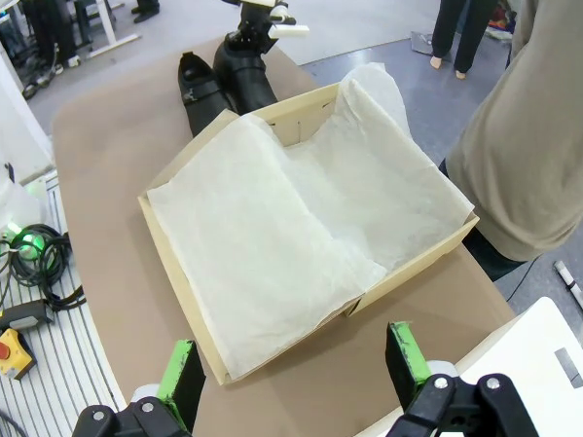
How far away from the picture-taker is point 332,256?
42.1cm

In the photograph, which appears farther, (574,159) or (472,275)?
(472,275)

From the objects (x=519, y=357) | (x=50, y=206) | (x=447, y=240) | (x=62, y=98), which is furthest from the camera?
(x=62, y=98)

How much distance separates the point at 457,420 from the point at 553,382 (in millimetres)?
421

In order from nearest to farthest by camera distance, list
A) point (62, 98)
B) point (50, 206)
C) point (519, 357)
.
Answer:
point (519, 357) → point (50, 206) → point (62, 98)

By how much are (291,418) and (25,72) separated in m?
3.290

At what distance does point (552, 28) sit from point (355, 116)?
0.337 m

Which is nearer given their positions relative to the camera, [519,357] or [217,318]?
[519,357]

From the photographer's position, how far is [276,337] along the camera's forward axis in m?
0.437

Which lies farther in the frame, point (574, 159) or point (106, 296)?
point (106, 296)

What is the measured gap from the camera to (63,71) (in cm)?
228.8

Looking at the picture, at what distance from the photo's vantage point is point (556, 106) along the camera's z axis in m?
0.367

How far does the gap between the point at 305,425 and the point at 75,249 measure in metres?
0.504

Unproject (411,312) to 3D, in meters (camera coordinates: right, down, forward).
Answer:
(0.182, 0.143, 0.506)

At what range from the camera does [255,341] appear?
0.449m

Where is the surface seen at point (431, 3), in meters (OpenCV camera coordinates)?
(1.134, -1.744, 2.357)

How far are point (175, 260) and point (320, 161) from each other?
28.9 centimetres

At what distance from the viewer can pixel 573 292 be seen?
118.4 cm

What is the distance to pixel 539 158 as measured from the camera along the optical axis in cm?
42.1

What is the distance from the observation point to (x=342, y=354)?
0.466 meters

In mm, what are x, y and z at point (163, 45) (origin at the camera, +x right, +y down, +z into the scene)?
(-909, -1235, 2211)

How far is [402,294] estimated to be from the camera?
52.0 centimetres

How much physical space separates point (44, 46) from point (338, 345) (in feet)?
9.830
